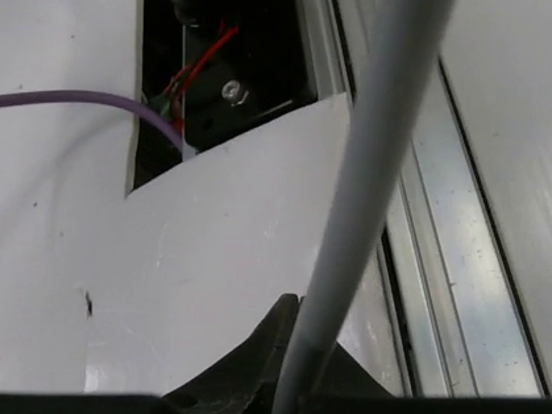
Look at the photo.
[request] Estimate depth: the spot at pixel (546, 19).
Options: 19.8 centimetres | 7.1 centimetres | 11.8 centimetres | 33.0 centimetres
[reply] 19.8 centimetres
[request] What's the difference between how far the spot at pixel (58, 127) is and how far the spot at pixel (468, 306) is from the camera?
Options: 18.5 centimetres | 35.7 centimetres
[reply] 18.5 centimetres
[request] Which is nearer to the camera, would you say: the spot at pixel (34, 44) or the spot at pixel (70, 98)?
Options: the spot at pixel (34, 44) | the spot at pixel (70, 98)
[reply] the spot at pixel (70, 98)
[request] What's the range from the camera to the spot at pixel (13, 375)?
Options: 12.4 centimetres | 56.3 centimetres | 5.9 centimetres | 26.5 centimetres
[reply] 26.5 centimetres
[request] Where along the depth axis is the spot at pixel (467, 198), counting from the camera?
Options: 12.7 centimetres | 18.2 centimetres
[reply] 18.2 centimetres
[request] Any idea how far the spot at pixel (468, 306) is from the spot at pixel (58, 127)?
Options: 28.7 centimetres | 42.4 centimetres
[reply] 28.7 centimetres
